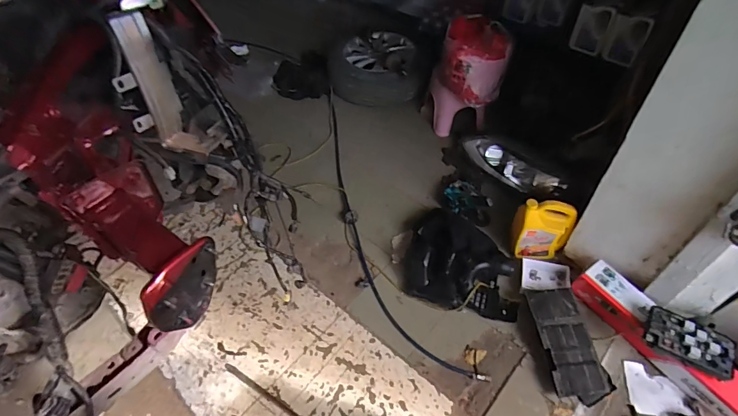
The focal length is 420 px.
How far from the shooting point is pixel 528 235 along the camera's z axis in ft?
5.20

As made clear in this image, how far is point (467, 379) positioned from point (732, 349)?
790 mm

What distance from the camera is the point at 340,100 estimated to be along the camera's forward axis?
2.39 metres

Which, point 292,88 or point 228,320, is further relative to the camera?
point 292,88

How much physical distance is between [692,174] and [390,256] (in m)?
1.03

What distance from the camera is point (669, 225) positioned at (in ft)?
4.20

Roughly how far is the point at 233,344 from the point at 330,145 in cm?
108.7

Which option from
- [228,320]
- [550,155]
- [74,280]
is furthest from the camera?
[550,155]

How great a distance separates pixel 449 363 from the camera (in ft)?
4.77

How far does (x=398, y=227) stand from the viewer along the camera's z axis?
71.39 inches

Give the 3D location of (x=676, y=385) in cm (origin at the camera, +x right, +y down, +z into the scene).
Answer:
(100.6, 58.0, 136.4)

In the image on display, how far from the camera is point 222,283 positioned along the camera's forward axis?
5.534 ft

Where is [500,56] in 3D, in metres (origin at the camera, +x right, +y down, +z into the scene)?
(0.563, -0.648, 1.778)

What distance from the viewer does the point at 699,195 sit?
3.811 feet

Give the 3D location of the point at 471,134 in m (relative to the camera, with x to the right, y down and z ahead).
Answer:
(0.523, -0.376, 2.128)

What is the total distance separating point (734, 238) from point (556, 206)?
542 millimetres

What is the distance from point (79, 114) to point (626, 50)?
6.371 ft

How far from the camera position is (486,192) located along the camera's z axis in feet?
6.48

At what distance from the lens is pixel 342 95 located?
236.0 centimetres

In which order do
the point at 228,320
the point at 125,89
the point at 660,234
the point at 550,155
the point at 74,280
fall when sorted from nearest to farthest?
the point at 125,89, the point at 74,280, the point at 660,234, the point at 228,320, the point at 550,155

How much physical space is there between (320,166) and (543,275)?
3.680 ft

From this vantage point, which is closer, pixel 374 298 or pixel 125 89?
pixel 125 89

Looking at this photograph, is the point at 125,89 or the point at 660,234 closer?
the point at 125,89
